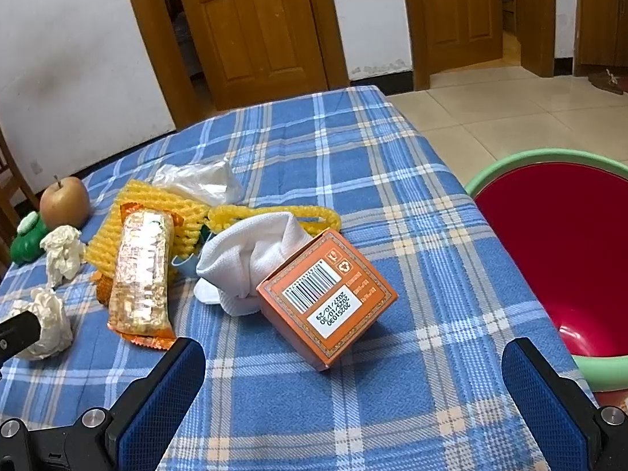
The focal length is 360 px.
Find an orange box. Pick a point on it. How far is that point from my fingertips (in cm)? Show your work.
Where the fingertips would meet: at (359, 336), depth ≈ 12.9 cm
Orange box: at (324, 295), depth ≈ 14.3 cm
Ahead = object depth - fingertip depth = 14.3 - 12.9 = 1.4 cm
Right of the fingertips ≈ -1.4 cm
Down from the fingertips ≈ -1.3 cm
Distance = sqrt(ahead^2 + right^2 + down^2) = sqrt(1.4^2 + (-1.4)^2 + (-1.3)^2) = 2.4 cm
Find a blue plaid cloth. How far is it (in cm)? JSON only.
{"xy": [397, 468], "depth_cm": 13.0}
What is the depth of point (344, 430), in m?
0.15
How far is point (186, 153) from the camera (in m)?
0.39
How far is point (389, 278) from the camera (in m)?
0.21
